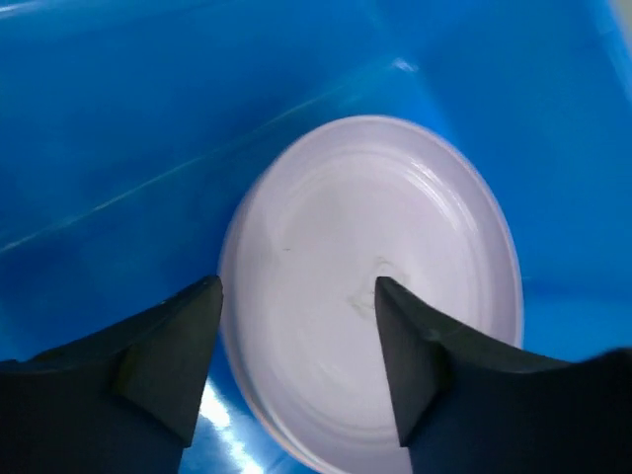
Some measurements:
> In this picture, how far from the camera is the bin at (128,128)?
19.6 cm
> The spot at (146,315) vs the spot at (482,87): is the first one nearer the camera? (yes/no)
yes
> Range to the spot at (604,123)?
24.8 cm
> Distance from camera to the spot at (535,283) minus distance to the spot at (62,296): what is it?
14.1 cm
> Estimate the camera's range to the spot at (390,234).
24.3 cm
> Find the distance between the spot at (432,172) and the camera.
24.5 cm
